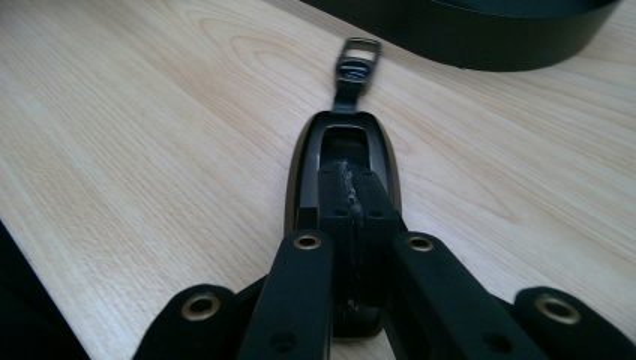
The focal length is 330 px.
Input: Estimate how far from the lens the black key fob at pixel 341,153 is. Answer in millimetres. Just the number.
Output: 119
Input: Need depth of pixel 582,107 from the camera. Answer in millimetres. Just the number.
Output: 159
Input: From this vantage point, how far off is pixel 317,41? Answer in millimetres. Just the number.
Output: 189
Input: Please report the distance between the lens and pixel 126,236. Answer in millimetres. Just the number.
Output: 123
